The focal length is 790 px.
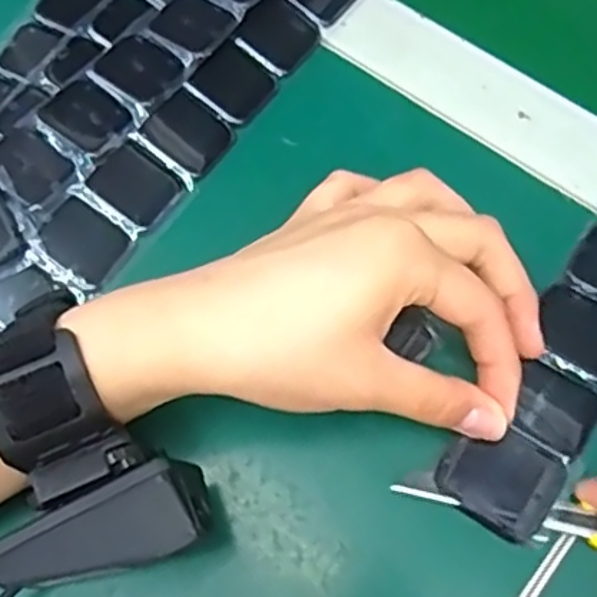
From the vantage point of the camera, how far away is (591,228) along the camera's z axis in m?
0.324

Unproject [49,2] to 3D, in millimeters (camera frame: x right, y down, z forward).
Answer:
(-122, -145, 384)

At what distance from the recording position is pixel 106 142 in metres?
0.343

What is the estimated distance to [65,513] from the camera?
258 mm

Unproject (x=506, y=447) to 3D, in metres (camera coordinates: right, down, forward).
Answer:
(0.075, 0.054, 0.289)

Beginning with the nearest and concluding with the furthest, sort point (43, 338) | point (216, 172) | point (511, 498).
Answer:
1. point (43, 338)
2. point (511, 498)
3. point (216, 172)

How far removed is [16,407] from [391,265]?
0.123m

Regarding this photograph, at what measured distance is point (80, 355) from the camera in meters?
0.250

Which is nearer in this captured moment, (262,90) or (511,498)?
(511,498)

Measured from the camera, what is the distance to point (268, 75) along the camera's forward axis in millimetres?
361

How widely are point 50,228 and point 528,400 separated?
0.205 meters

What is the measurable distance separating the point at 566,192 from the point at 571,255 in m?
0.030

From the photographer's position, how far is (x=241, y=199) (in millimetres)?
347

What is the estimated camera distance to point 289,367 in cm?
25.3

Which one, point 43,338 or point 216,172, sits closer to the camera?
point 43,338

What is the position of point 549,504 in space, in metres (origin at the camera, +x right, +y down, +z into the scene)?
(0.087, 0.072, 0.279)

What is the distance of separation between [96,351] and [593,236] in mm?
202

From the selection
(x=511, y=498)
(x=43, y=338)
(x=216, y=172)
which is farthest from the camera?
(x=216, y=172)

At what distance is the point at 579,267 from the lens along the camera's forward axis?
0.318 meters

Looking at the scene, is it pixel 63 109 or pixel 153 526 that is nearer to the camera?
pixel 153 526

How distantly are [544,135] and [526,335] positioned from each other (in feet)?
0.334

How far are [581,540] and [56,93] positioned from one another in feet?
0.933

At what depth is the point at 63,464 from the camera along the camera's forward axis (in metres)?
0.260
